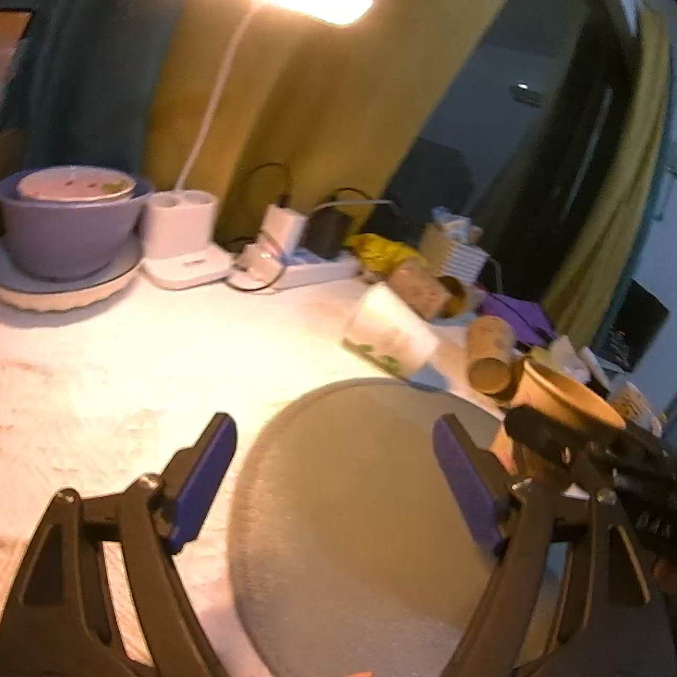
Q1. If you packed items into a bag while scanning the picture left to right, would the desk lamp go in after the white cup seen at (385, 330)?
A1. No

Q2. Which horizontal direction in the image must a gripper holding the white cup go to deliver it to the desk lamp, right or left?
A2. Left

